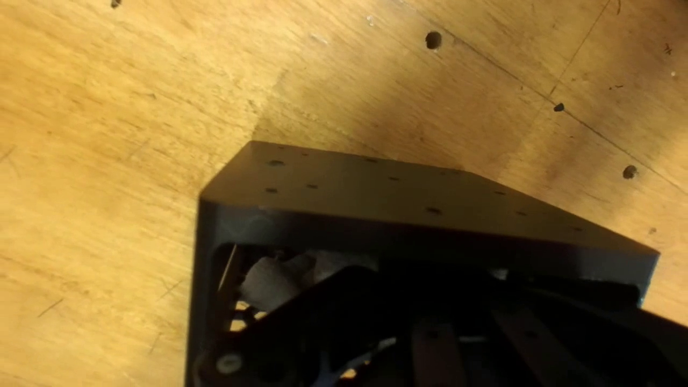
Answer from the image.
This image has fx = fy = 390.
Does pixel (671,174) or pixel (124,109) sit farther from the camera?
pixel (671,174)
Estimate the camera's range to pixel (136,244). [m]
about 0.229 m
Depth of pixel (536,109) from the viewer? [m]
about 0.241 m
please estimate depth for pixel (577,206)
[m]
about 0.261 m
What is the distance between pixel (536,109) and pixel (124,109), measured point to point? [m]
about 0.237 m
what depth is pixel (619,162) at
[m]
about 0.257 m
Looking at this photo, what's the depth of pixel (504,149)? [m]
about 0.245 m
